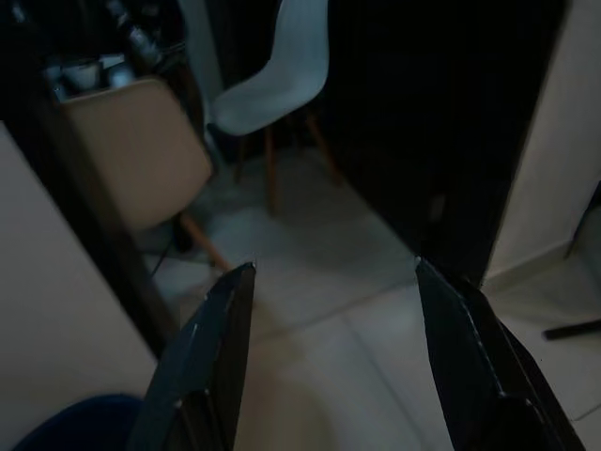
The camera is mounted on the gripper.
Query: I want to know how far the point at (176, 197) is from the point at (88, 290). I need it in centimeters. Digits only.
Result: 26.9
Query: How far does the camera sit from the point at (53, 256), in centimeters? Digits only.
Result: 50.0
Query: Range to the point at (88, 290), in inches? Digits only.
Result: 21.7
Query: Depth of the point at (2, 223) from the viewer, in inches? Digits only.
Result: 17.8
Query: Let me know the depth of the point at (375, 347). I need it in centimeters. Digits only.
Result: 97.4
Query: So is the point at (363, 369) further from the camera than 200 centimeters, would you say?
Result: Nope.
